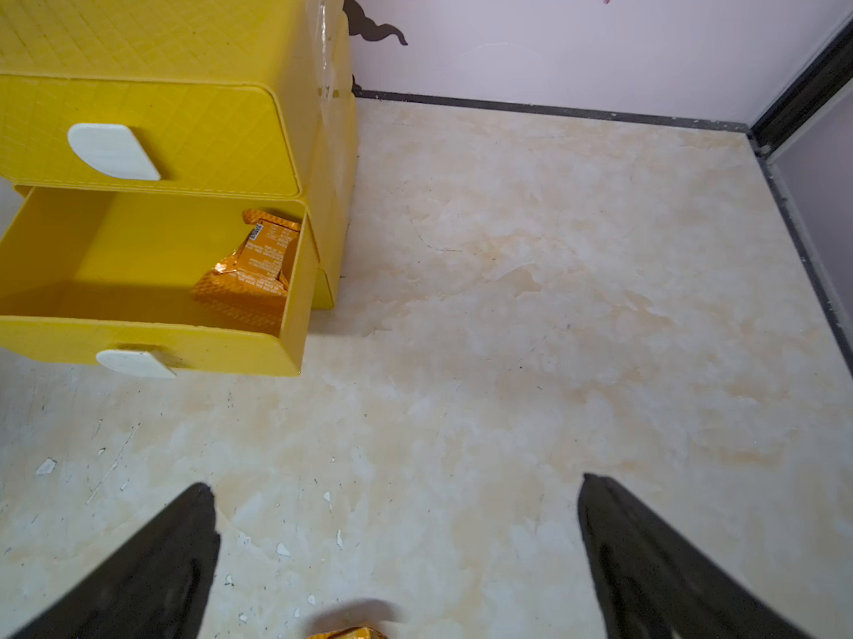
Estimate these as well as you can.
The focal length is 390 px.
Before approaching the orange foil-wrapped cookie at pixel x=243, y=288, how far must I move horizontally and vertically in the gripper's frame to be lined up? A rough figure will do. Left: 0.11 metres; down: 0.04 metres.
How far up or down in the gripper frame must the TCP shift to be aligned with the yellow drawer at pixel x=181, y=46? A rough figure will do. Up: 0.10 metres.
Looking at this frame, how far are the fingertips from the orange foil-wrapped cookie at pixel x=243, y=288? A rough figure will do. 0.22 metres.
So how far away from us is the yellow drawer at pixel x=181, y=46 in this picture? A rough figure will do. 0.20 metres.
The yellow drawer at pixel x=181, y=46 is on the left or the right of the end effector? Left.
